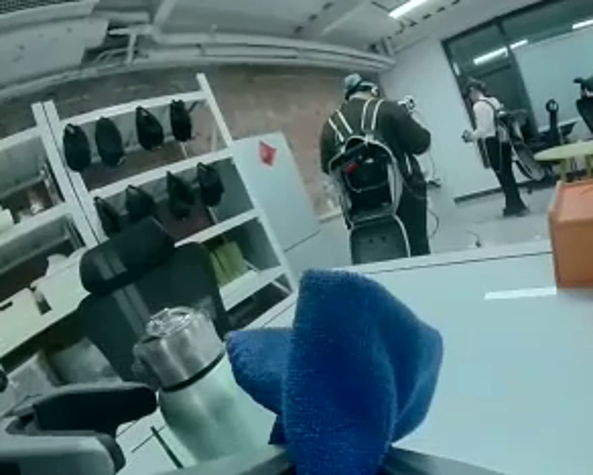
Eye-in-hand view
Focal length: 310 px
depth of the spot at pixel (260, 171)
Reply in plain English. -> The spot at pixel (260, 171) lies at roughly 224.4 cm from the camera.
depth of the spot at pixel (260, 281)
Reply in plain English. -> The spot at pixel (260, 281) lies at roughly 202.6 cm from the camera.
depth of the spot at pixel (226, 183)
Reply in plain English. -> The spot at pixel (226, 183) lies at roughly 220.5 cm from the camera.
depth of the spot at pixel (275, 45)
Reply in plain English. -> The spot at pixel (275, 45) lies at roughly 307.5 cm from the camera.
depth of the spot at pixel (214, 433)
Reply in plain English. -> The spot at pixel (214, 433) lies at roughly 13.5 cm from the camera.
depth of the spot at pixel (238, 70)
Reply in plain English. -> The spot at pixel (238, 70) lies at roughly 321.9 cm from the camera.
